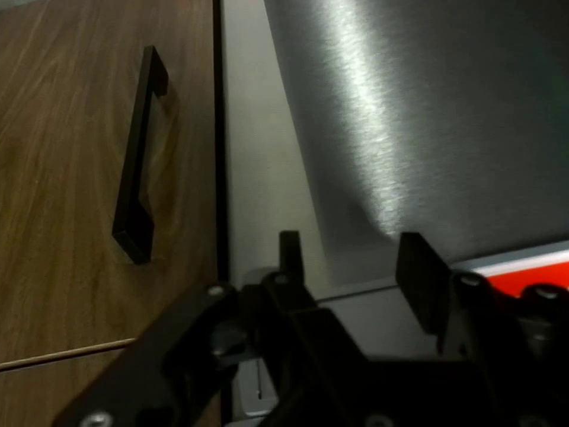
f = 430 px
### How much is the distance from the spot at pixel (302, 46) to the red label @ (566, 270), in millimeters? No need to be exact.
about 266 millimetres

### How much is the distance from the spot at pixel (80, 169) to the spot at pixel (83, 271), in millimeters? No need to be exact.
about 108 millimetres

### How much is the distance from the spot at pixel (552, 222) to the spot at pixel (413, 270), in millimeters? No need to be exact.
about 108 millimetres

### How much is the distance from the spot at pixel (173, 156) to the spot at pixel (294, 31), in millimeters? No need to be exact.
about 159 millimetres

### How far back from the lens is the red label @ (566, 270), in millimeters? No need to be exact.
about 199 millimetres

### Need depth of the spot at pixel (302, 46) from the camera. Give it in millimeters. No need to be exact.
about 372 millimetres

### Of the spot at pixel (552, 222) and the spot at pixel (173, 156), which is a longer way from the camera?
the spot at pixel (173, 156)

